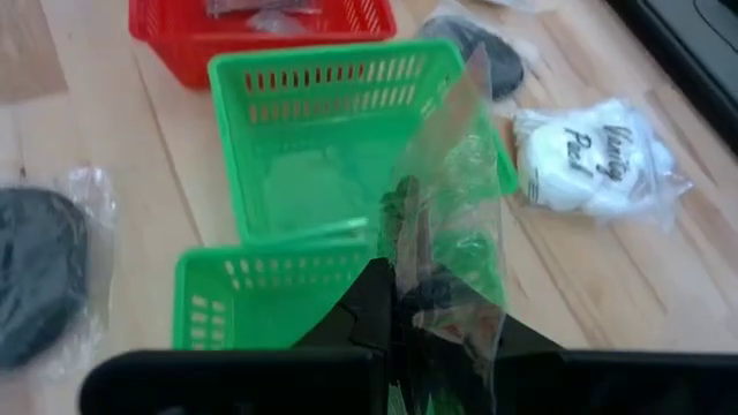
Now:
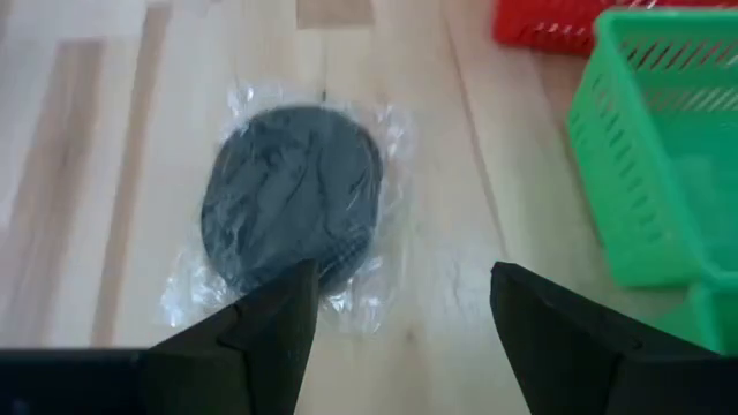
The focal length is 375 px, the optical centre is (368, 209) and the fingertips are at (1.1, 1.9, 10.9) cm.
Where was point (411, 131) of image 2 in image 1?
[106, 190]
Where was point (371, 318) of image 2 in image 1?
[86, 355]
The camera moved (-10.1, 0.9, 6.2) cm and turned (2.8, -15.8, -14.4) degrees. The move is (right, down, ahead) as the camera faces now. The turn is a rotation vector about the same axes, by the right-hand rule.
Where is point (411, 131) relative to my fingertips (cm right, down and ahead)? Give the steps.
Same point in image 1: (106, 190)
Lens distortion: small
Corrected for the turn = (106, 190) rotated by (-2.8, 15.8, 14.4) degrees = (246, 166)
Disparity in x = 246 - 411 = -165 px
Pixels from centre = 246 - 368 = -122 px
Depth = (focal length · move right - pixels from centre · move ahead) / disparity = (375 · (-10.1) - (-122) · 6.2) / (-165) = (-3787.5 - (-756.4)) / (-165) = -3031.1 / (-165) = 18.4 cm
Right of the camera = (x - centre x) · depth / focal length = (411 - 368) · 18.4 / 375 = 2.1 cm
Down from the camera = (y - centre y) · depth / focal length = (131 - 209) · 18.4 / 375 = -3.8 cm
Offset = (right, down, depth) - fingertips = (2.1, -3.8, 18.4) - (1.1, 1.9, 10.9) = (1.0, -5.7, 7.5) cm
Between the fingers? no
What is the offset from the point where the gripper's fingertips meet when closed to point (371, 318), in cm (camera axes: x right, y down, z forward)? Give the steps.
Same point in image 1: (86, 355)
Lens distortion: small
Corrected for the turn = (86, 355) rotated by (-2.8, 15.8, 14.4) degrees = (195, 299)
Disparity in x = 195 - 371 = -176 px
Pixels from centre = 195 - 368 = -173 px
Depth = (focal length · move right - pixels from centre · move ahead) / disparity = (375 · (-10.1) - (-173) · 6.2) / (-176) = (-3787.5 - (-1072.6)) / (-176) = -2714.9 / (-176) = 15.4 cm
Right of the camera = (x - centre x) · depth / focal length = (371 - 368) · 15.4 / 375 = 0.1 cm
Down from the camera = (y - centre y) · depth / focal length = (318 - 209) · 15.4 / 375 = 4.5 cm
Offset = (right, down, depth) - fingertips = (0.1, 4.5, 15.4) - (1.1, 1.9, 10.9) = (-1.0, 2.6, 4.5) cm
Between the fingers? no
